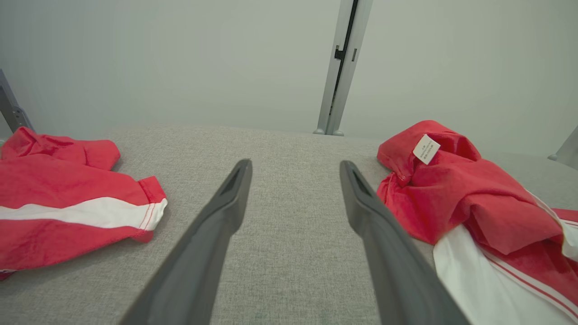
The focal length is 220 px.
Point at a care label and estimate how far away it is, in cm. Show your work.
Pixel: (426, 148)
Opposite edges: (419, 158), (432, 140)
Apparent size = √((432 − 419)² + (158 − 140)²) = 22 px
Physical size ≈ 2.4 cm
Distance from the camera = focal length × physical size / apparent size = 220 × 2.4 / 22 = 24.0 cm
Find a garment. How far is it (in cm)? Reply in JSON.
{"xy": [77, 206], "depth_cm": 18.7}
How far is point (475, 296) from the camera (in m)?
0.185
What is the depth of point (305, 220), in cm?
23.7
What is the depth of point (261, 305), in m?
0.168
